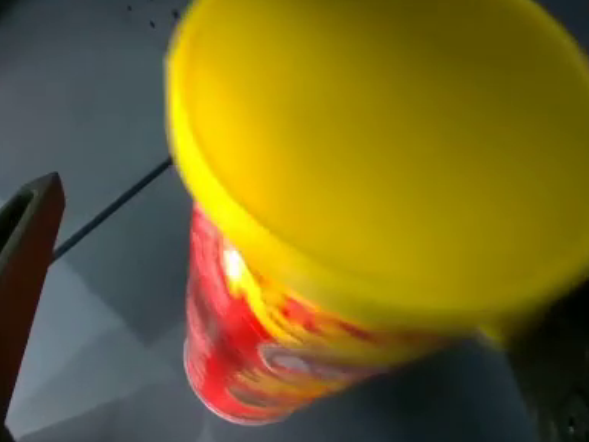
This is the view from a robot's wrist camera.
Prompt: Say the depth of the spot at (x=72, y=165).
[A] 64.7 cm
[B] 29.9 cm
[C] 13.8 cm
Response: B

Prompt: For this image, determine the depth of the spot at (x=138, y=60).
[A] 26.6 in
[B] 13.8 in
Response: B

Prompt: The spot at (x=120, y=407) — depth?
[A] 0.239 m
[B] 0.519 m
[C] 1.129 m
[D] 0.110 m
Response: A

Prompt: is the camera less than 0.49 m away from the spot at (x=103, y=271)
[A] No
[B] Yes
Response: B

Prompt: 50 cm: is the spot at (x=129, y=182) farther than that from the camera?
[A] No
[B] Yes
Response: A

